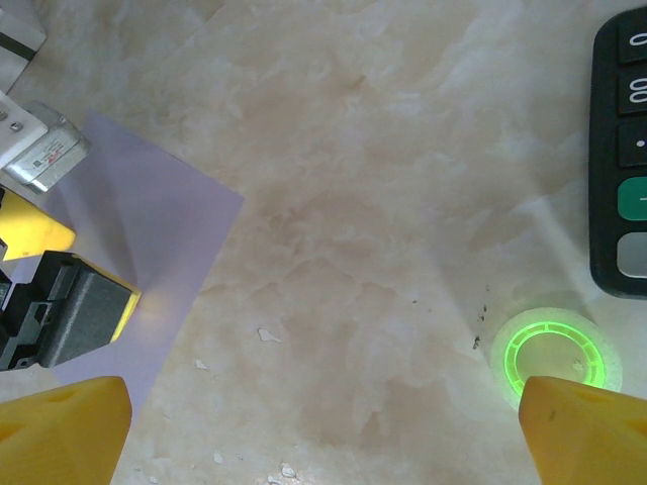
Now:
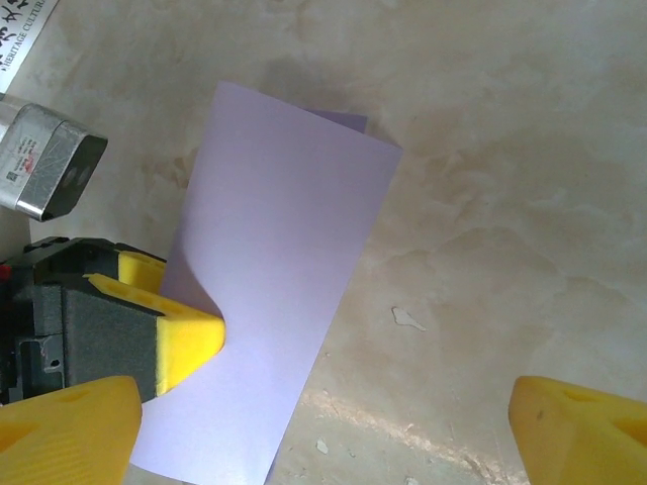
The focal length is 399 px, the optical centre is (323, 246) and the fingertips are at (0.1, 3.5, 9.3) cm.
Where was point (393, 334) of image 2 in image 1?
[260, 350]
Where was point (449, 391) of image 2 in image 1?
[301, 384]
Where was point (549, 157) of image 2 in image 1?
[341, 206]
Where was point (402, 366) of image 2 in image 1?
[269, 373]
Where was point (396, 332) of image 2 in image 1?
[262, 348]
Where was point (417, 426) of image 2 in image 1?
[284, 419]
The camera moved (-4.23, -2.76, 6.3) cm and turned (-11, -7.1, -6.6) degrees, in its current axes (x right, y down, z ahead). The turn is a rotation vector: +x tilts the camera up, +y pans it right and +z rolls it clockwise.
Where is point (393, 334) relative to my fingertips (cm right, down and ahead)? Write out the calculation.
In image 1: (260, 350)
Lens distortion: small
With the camera's turn undone = (260, 350) rotated by (11, 7.1, 6.6) degrees = (304, 266)
Shift in x = 304 − 393 = -89 px
Pixels from centre = 304 − 323 = -19 px
Depth = (focal length × move right − pixels from centre × move ahead) / shift = (399 × (-4.23) − (-19) × 6.3) / (-89) = (-1687.77 − (-119.7)) / (-89) = -1568.07 / (-89) = 17.6 cm
Right of the camera = (x − centre x) × depth / focal length = (393 − 323) × 17.6 / 399 = 3.1 cm
Down from the camera = (y − centre y) × depth / focal length = (334 − 246) × 17.6 / 399 = 3.9 cm
Offset = (right, down, depth) − fingertips = (3.1, 3.9, 17.6) − (0.1, 3.5, 9.3) = (3.0, 0.4, 8.3) cm
Between the fingers? no
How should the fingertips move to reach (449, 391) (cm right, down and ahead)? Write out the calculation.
In image 1: (301, 384)
Lens distortion: small
With the camera's turn undone = (301, 384) rotated by (11, 7.1, 6.6) degrees = (340, 302)
Shift in x = 340 − 449 = -109 px
Pixels from centre = 340 − 323 = 17 px
Depth = (focal length × move right − pixels from centre × move ahead) / shift = (399 × (-4.23) − 17 × 6.3) / (-109) = (-1687.77 − 107.1) / (-109) = -1794.87 / (-109) = 16.5 cm
Right of the camera = (x − centre x) × depth / focal length = (449 − 323) × 16.5 / 399 = 5.2 cm
Down from the camera = (y − centre y) × depth / focal length = (391 − 246) × 16.5 / 399 = 6.0 cm
Offset = (right, down, depth) − fingertips = (5.2, 6.0, 16.5) − (0.1, 3.5, 9.3) = (5.1, 2.5, 7.2) cm
Between the fingers? no
